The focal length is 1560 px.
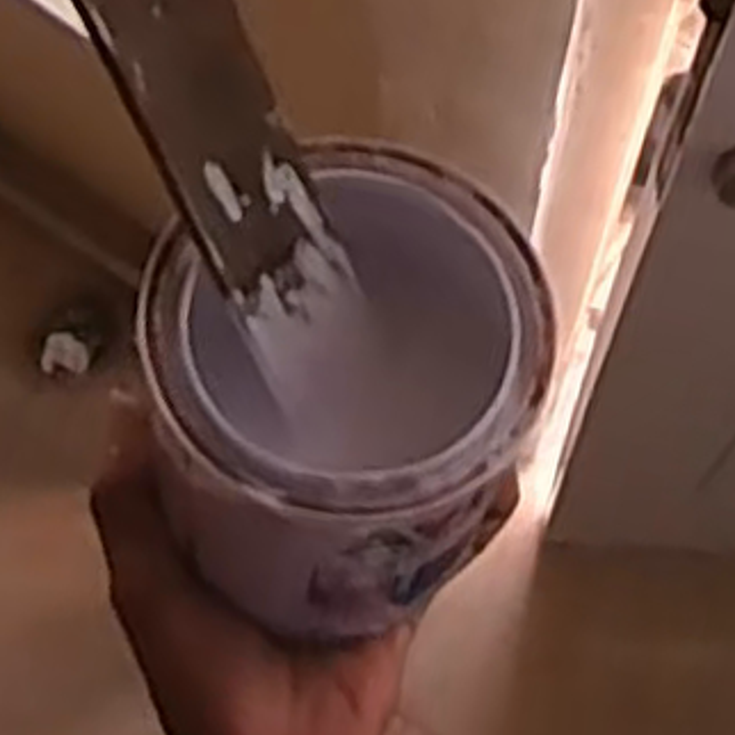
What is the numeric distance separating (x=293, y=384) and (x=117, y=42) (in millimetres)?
112

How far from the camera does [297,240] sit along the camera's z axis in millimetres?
407

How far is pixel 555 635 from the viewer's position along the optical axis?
152.6cm

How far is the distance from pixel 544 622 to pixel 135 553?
110.2 cm

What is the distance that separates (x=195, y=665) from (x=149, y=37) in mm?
198

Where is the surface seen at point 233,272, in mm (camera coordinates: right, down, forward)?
(-34, -24, 397)

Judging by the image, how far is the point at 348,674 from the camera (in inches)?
18.60

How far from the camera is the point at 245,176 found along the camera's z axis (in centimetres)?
38.8

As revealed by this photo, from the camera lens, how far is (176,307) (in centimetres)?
39.3

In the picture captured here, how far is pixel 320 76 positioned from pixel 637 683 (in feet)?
2.837

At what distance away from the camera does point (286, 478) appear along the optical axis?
0.380 m

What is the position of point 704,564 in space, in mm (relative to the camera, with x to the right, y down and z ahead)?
(326, 190, 1520)

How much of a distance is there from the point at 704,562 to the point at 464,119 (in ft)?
2.618

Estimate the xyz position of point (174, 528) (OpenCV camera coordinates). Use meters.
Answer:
(-0.057, 0.047, 0.467)

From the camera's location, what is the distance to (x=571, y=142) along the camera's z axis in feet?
2.849

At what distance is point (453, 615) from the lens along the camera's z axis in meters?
1.547

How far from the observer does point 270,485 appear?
37.9 centimetres
